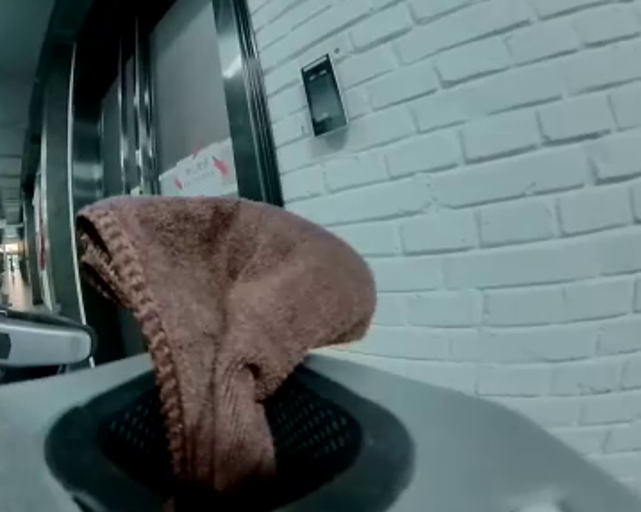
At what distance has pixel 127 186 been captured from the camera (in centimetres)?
123.3

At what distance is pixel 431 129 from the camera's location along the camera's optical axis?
0.43 metres

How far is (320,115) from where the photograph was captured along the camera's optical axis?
0.48 m

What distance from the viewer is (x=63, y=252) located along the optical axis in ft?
5.31

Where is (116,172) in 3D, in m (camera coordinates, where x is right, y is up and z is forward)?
(-1.406, 0.566, 1.471)

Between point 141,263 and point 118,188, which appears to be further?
point 118,188

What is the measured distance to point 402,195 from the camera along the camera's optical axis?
475 millimetres

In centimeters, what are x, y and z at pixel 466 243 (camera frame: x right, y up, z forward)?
(23.7, 1.4, 44.2)

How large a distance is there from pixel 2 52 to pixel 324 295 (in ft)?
11.60

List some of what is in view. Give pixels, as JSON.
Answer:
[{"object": "reddish-brown terry cloth", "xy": [234, 289]}]

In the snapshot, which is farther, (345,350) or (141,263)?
(345,350)

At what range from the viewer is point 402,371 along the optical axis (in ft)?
1.73

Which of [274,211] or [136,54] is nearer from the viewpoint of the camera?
[274,211]

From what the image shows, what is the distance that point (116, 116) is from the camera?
140.5 cm

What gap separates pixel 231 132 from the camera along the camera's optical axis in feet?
1.88

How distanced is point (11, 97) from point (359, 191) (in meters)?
4.22

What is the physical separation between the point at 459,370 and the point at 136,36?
6.767ft

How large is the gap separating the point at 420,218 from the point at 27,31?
10.657 ft
